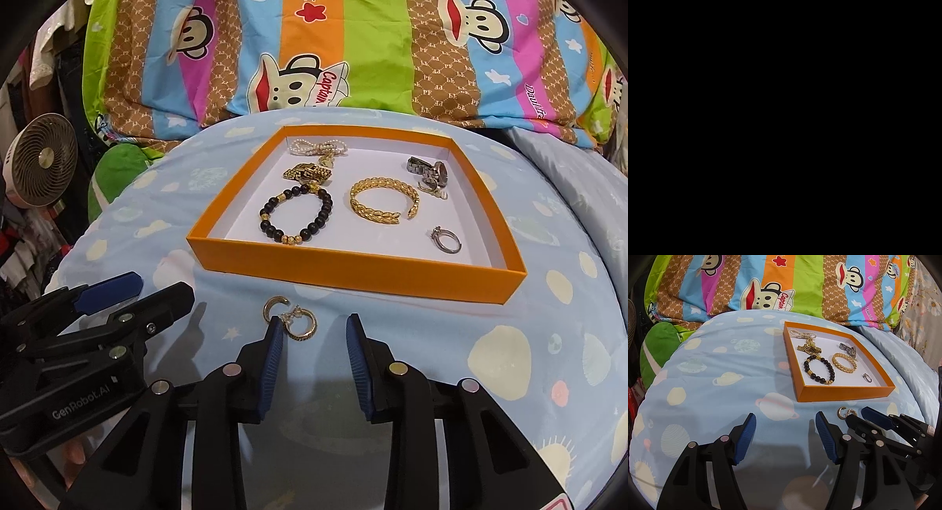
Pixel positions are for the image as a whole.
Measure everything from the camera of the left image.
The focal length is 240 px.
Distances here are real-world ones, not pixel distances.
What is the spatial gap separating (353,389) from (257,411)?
2.23 inches

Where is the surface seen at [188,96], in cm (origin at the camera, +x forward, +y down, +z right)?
(44.8, -43.6, -32.9)

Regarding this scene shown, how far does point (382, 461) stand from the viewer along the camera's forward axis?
3.12 inches

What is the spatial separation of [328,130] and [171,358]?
10.79 inches

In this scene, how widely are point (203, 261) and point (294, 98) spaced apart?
42.1cm

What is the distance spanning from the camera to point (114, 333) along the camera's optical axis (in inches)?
2.64

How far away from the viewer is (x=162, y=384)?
0.061 metres

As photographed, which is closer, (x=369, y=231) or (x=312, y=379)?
(x=312, y=379)

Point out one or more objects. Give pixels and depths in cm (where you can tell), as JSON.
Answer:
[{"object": "blue bedspread", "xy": [529, 313]}, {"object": "orange tray", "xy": [353, 274], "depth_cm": 12.8}, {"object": "gold watch", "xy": [308, 172], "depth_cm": 21.3}]

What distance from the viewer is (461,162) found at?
20.2 cm

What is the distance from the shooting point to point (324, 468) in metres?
0.080

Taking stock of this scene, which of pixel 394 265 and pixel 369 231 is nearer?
pixel 394 265

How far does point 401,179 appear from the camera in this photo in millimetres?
218

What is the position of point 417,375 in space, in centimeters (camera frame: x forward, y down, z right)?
(7.1, 3.7, 3.4)

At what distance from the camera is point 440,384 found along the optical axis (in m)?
0.070

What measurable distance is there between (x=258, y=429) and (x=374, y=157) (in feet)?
0.874

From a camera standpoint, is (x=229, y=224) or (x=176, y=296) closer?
(x=176, y=296)

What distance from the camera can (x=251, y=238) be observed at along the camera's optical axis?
17.6 centimetres
